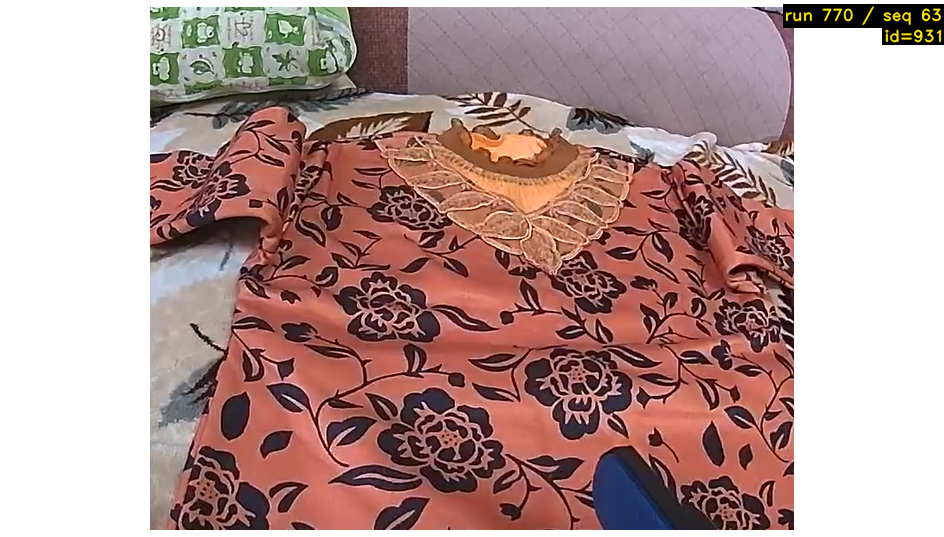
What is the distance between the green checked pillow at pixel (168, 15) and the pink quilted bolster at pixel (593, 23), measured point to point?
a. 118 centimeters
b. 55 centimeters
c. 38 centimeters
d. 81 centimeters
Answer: b.
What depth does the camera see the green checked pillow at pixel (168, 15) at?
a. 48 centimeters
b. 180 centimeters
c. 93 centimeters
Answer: a.
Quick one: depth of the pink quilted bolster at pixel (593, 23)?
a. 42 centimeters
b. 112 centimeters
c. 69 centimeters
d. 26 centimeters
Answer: c.
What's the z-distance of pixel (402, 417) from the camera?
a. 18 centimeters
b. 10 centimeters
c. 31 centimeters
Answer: c.
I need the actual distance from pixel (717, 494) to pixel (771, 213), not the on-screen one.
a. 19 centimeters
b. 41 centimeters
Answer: b.
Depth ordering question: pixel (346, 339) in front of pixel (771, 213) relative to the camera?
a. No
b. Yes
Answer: b.
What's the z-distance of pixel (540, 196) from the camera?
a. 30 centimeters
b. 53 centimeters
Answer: b.
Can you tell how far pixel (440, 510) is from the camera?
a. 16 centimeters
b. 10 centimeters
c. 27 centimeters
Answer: c.
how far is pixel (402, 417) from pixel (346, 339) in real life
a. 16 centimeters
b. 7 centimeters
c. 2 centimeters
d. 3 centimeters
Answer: b.
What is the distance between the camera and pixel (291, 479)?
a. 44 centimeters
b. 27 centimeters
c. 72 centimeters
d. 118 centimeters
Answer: b.
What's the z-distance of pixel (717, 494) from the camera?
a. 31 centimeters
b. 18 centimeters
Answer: a.
